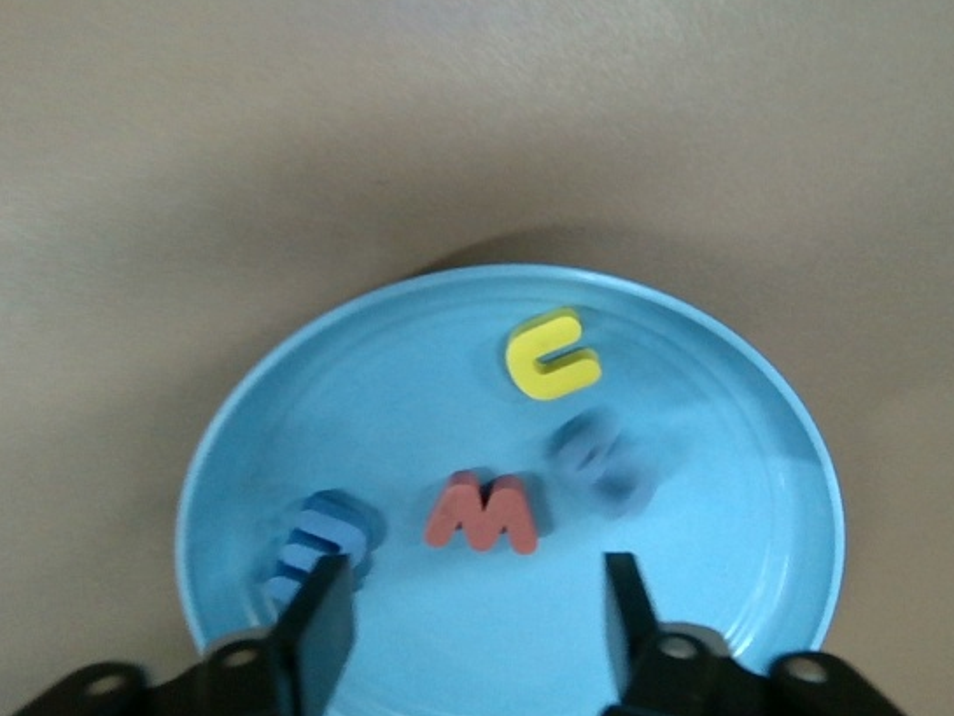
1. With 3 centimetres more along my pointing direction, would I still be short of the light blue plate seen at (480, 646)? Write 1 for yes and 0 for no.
1
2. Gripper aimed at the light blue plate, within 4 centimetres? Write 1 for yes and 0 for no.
0
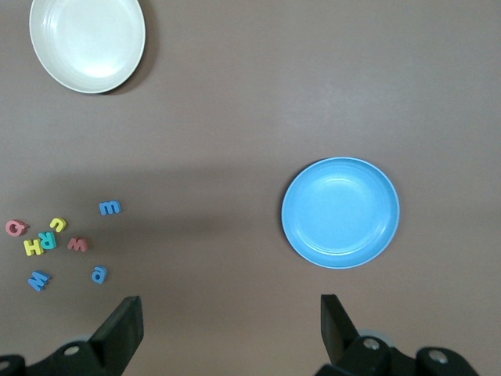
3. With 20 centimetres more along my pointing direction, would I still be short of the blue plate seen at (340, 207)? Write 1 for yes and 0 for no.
1
